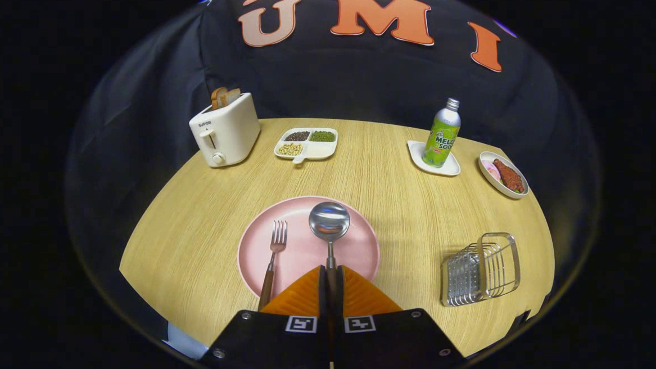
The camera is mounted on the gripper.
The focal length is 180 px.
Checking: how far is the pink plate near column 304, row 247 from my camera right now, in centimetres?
26.2 centimetres
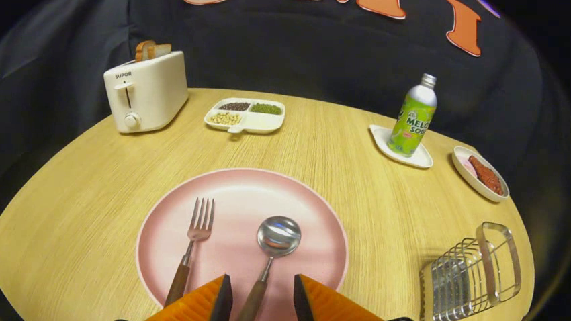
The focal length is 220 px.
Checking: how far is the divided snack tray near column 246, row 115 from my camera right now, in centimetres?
43.5 centimetres
